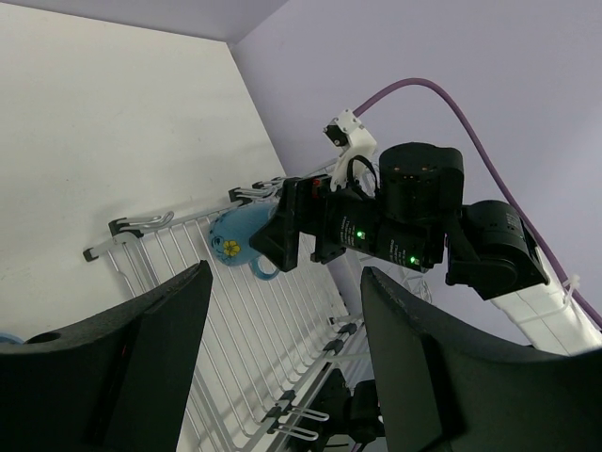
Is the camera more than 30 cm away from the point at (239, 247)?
yes
